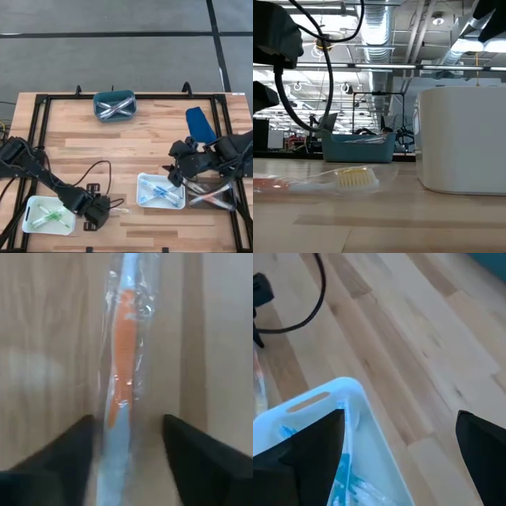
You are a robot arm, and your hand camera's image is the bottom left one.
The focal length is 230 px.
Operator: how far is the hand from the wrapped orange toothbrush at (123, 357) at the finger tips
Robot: around 3.5 cm
